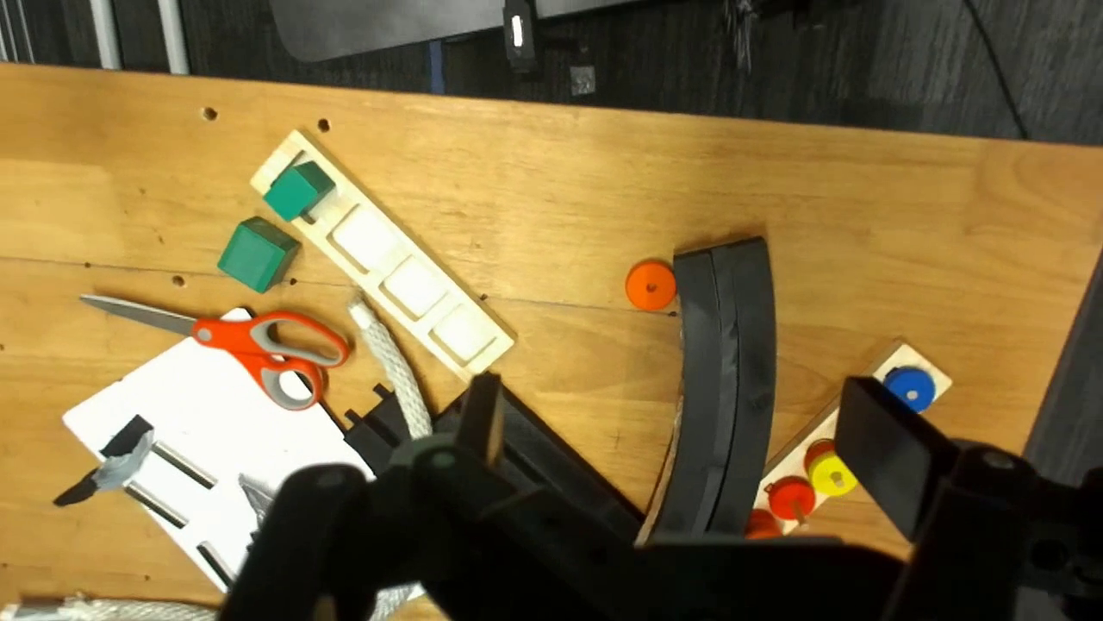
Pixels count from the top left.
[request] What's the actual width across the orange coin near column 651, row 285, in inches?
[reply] 1.5 in wide.
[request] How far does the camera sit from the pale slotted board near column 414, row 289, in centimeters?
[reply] Approximately 48.3 cm.
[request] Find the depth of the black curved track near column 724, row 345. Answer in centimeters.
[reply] Looks like 45.5 cm.
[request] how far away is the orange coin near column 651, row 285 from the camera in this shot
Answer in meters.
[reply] 0.472 m.
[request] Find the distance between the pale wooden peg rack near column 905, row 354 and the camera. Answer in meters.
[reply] Roughly 0.483 m from the viewpoint.
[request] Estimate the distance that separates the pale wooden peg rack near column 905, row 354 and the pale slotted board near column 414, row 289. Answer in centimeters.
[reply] Roughly 37.8 cm in a straight line.
